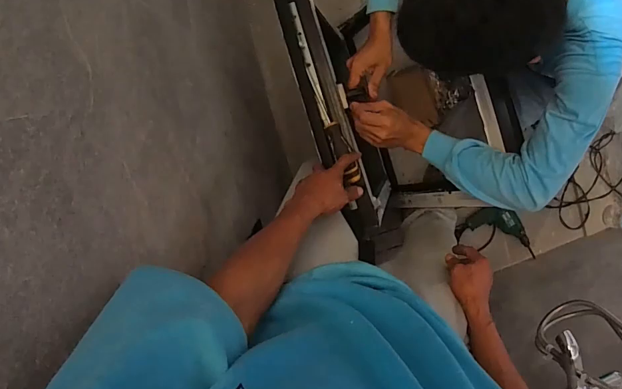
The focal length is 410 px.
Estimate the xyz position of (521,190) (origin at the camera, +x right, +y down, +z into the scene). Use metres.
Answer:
(0.350, -0.008, 0.619)

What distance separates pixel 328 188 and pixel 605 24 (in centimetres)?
49.8

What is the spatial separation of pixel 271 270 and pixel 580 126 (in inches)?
20.12

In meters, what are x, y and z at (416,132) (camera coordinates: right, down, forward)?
(0.182, -0.109, 0.690)

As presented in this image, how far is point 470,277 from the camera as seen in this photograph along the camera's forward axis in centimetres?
56.2

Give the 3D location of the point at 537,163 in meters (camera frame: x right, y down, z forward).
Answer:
(0.368, -0.053, 0.594)

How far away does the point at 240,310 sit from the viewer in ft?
1.204

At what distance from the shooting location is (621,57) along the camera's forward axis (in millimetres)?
468

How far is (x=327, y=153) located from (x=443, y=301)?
314 millimetres

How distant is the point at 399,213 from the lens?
1146 millimetres

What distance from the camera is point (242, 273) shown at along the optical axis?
386 mm

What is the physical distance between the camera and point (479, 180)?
64.8 cm

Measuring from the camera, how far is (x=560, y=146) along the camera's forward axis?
22.22 inches

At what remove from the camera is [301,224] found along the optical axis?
50.2 cm

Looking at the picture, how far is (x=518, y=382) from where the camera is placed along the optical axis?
41.3cm
